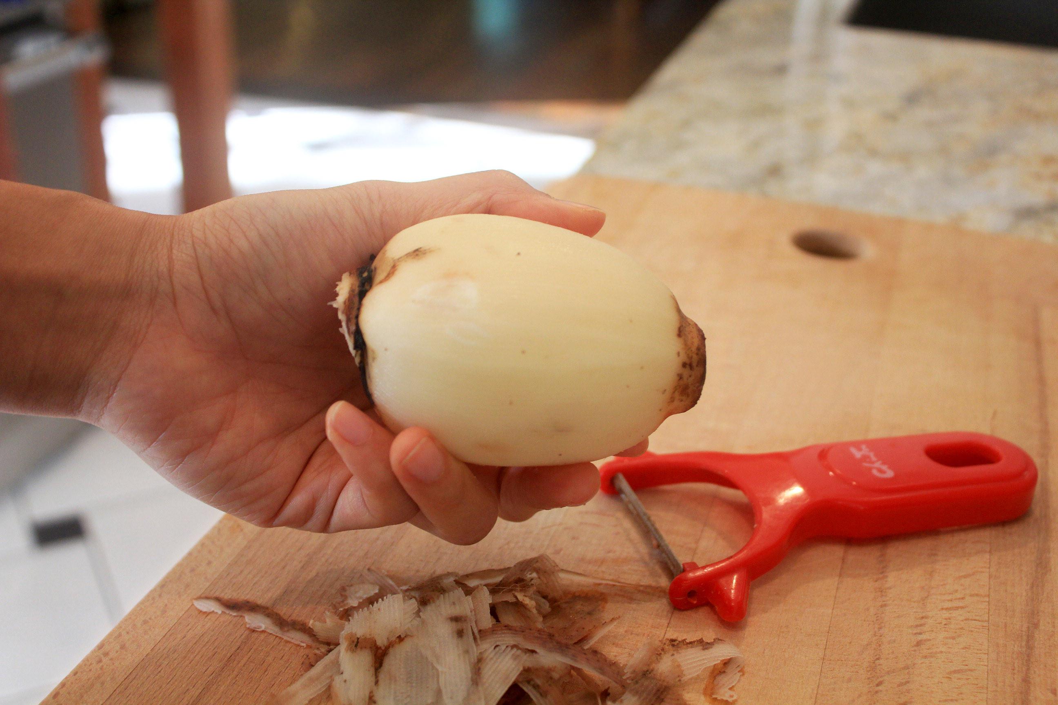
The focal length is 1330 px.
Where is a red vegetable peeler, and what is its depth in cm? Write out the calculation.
Position in the image: (831, 499)
Opposite edges: (640, 524), (1034, 467)
Size in pixels = sqrt((1034 - 640)^2 + (524 - 467)^2) = 398 px
Physical size ≈ 11.8 cm
Distance = focal length * physical size / size in pixels = 1330 * 11.8 / 398 = 39.4 cm
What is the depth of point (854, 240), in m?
0.55
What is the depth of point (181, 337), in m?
0.40
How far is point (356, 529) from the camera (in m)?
0.40
